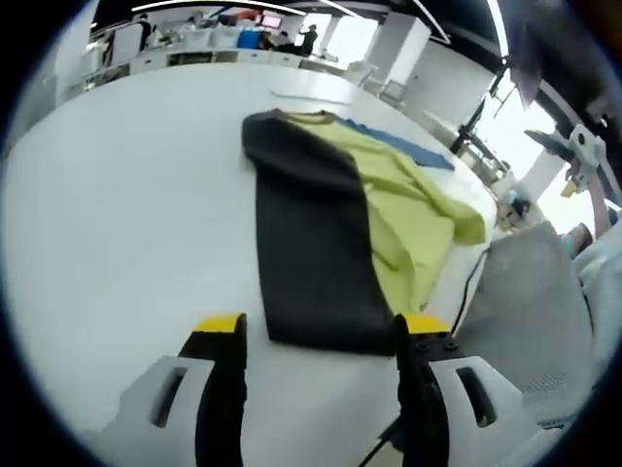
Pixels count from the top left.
1. Does the camera see the surface at <156, 302> at a greater distance than the surface at <464, 243>? Answer yes or no.
no
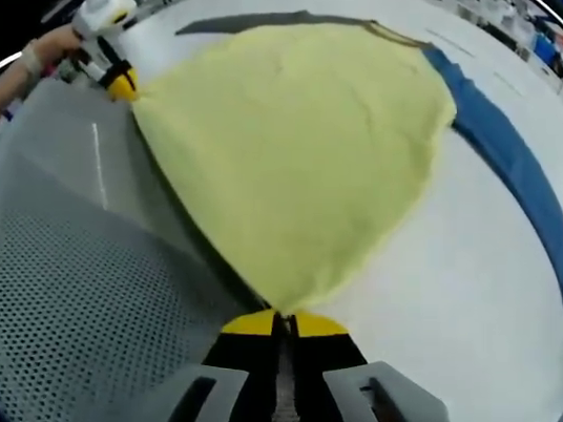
2. Does the camera see the surface at <430, 249> at a greater distance than the surface at <193, 125>? Answer yes or no.
no
